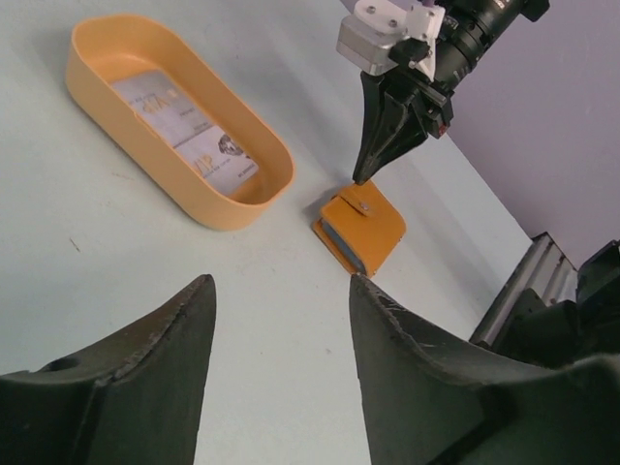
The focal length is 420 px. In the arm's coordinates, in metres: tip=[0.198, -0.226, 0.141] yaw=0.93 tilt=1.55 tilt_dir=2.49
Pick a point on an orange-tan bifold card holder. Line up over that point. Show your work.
Orange-tan bifold card holder: at (359, 227)
Where the gripper would land: (156, 387)
Offset right in the image ≈ 0.156 m
Offset up in the image ≈ 0.169 m
Image right, in the arm's axes = (cos(yaw), sin(yaw)) = (cos(0.93), sin(0.93)) = (0.598, 0.802)
Image up, in the arm's axes = (-sin(yaw), cos(yaw)) = (-0.802, 0.598)
Move = offset right * image right + offset up * image up = 0.156 * (0.598, 0.802) + 0.169 * (-0.802, 0.598) = (-0.042, 0.226) m
Target = tip + move = (0.198, -0.226) + (-0.042, 0.226) = (0.156, 0.000) m
Distance to move = sqrt((-0.042)^2 + 0.226^2) = 0.230 m
Lined up already (within 0.02 m)? 0.230 >= 0.02, so no
